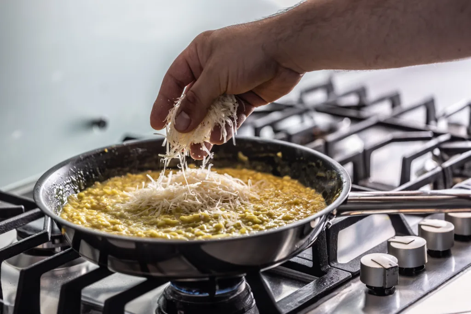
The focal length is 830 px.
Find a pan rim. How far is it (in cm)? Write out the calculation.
Pixel: (183, 242)
Edge pixels: (35, 202), (348, 192)
Apparent span = sqrt((348 - 35)^2 + (202 - 192)^2) = 313 px
Real span: about 27.5 cm
Depth = focal length * real span / apparent span = 830 * 27.5 / 313 = 72.9 cm
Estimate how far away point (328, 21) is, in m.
0.768
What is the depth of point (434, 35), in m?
0.722
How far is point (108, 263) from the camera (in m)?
0.714
